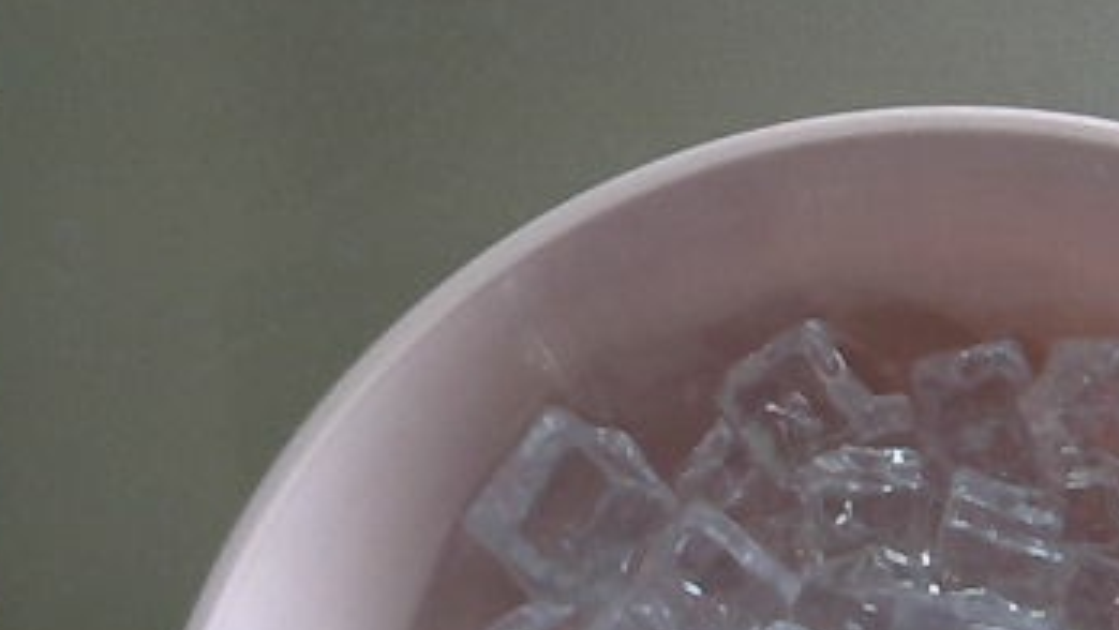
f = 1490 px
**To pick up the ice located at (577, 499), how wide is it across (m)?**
0.025 metres

